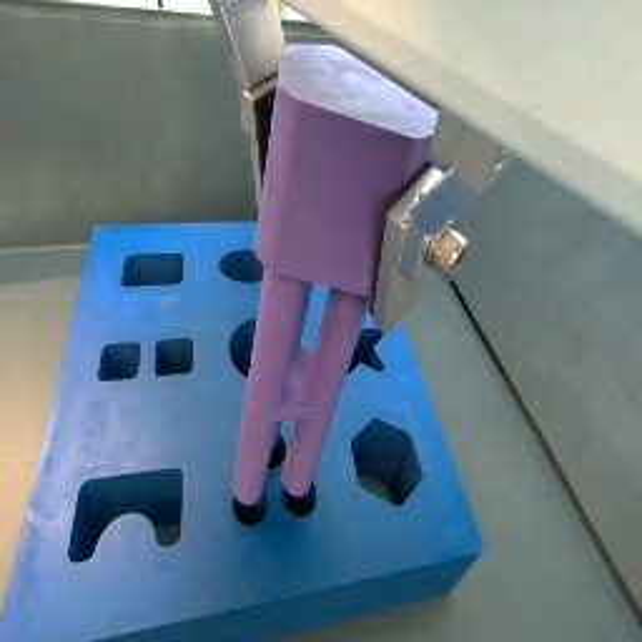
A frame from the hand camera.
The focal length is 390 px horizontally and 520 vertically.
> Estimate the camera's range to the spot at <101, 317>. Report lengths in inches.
I'd say 10.3 in.
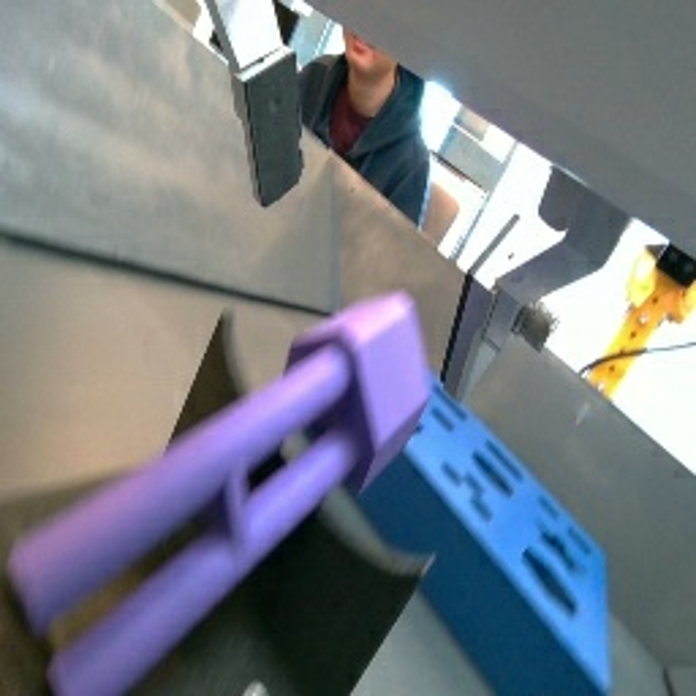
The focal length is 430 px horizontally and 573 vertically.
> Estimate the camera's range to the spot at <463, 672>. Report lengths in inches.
I'd say 9.9 in.
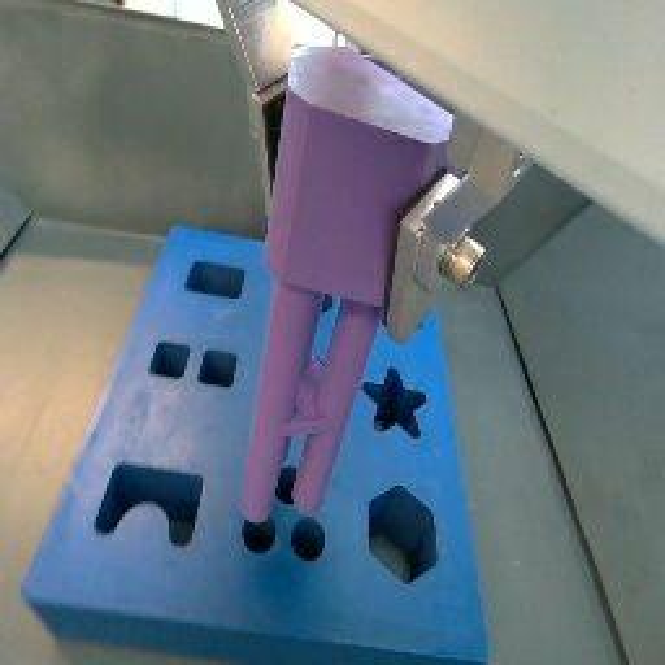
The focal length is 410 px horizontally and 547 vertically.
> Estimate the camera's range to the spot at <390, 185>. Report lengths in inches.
I'd say 4.5 in.
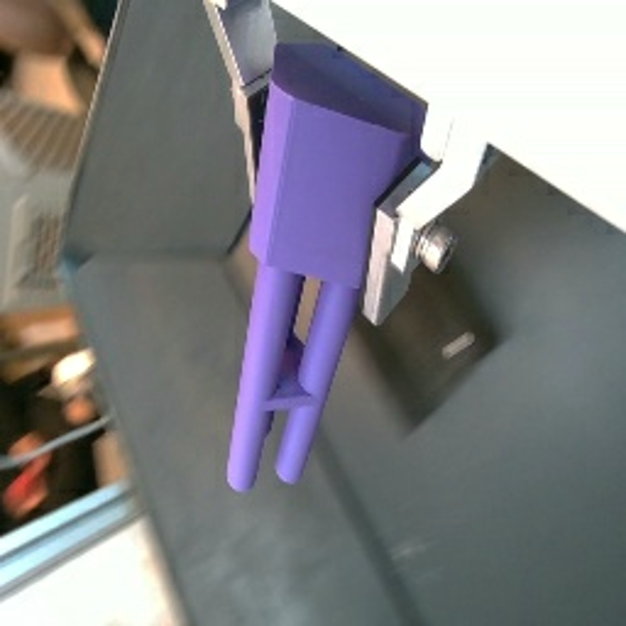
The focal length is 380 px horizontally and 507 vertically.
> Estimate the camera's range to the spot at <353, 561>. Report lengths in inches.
I'd say 16.9 in.
